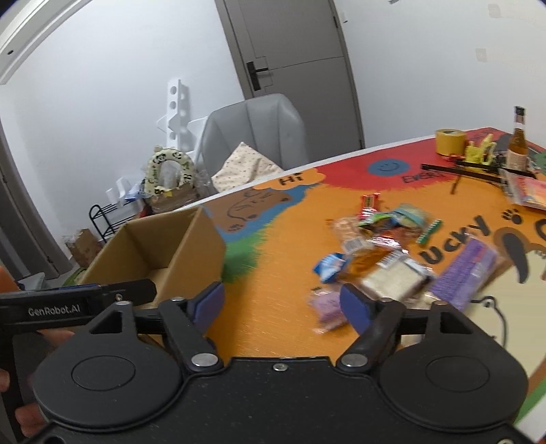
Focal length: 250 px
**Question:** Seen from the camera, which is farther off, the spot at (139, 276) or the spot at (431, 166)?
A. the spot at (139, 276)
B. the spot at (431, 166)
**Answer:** B

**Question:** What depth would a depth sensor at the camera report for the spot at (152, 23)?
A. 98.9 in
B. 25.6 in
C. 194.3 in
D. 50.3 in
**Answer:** D

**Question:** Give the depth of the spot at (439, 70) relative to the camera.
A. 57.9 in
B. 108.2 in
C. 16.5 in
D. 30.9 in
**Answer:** D

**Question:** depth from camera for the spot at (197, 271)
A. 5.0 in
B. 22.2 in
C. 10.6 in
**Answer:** C

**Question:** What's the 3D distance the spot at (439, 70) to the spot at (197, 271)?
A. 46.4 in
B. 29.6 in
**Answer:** A

